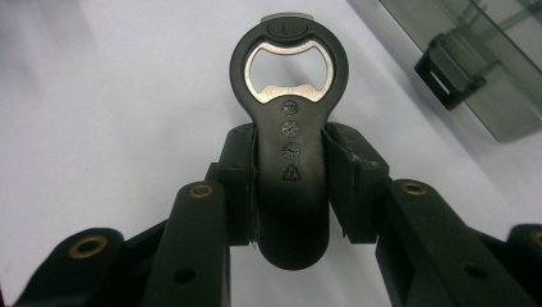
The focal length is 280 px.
[INFO] the black bottle opener located at column 290, row 147 depth value: 91 mm
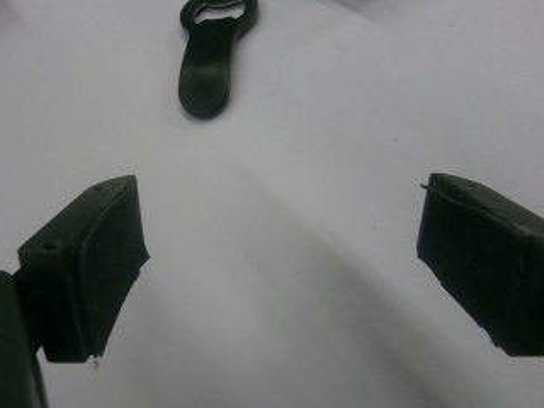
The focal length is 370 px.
[INFO] the bottle opener located at column 209, row 53 depth value: 192 mm
